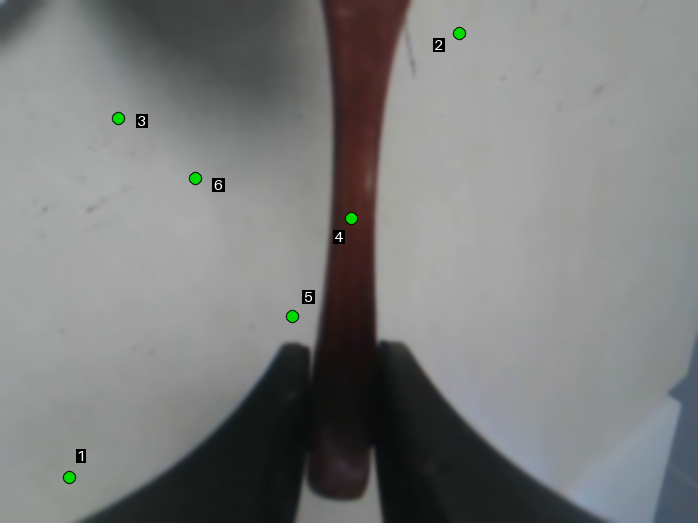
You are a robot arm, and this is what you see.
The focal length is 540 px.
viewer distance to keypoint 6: 20.8 centimeters.
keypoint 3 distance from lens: 18.5 centimeters.
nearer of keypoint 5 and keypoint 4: Keypoint 4.
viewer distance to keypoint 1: 23.9 centimeters.
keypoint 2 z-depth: 24.1 centimeters.
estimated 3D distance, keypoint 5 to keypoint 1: 11.9 centimeters.
